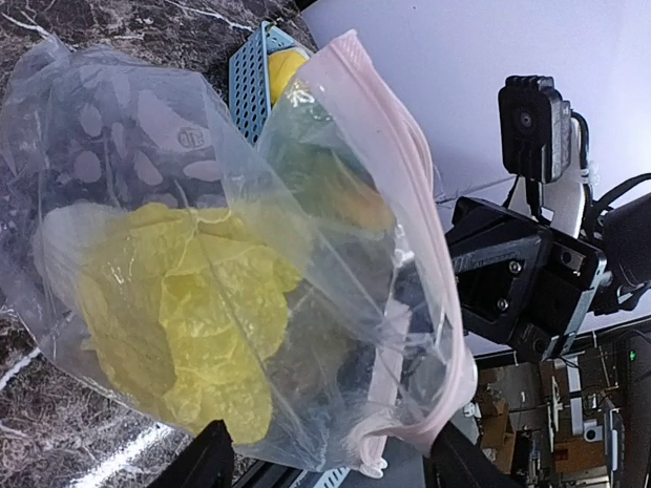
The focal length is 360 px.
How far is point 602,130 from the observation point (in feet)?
1.805

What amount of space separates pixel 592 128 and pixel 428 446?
2.474ft

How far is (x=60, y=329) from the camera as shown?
215 mm

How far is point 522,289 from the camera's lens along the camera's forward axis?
17.1cm

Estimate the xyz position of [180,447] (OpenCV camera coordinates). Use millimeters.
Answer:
(-130, 183, 270)

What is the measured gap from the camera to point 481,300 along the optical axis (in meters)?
0.184

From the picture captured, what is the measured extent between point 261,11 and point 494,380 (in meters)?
3.300

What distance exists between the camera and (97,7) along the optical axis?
0.302m

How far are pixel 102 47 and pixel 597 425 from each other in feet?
3.685

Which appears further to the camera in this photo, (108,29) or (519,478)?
(519,478)

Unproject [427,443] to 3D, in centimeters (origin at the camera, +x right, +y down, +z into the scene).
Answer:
(2.7, 5.1, 8.1)

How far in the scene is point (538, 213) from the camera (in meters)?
0.183

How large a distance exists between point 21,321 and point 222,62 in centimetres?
42.0

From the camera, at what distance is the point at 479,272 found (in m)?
0.186

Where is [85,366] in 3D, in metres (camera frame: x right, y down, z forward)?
(-0.180, 0.092, 0.218)

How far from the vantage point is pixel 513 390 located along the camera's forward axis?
12.045ft

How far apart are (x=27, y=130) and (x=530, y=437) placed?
4.122 meters

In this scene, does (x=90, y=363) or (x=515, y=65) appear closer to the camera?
(x=90, y=363)

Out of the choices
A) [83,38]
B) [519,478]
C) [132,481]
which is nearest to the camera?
[132,481]

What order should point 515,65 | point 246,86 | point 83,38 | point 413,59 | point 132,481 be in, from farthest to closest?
1. point 413,59
2. point 515,65
3. point 246,86
4. point 83,38
5. point 132,481

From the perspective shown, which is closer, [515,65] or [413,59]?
[515,65]

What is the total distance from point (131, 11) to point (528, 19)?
2.346ft

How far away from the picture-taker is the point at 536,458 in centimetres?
287.5
